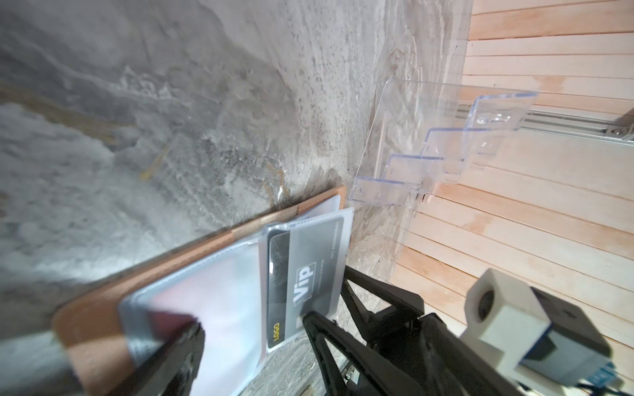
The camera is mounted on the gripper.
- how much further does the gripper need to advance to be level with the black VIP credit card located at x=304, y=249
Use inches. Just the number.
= 1.9
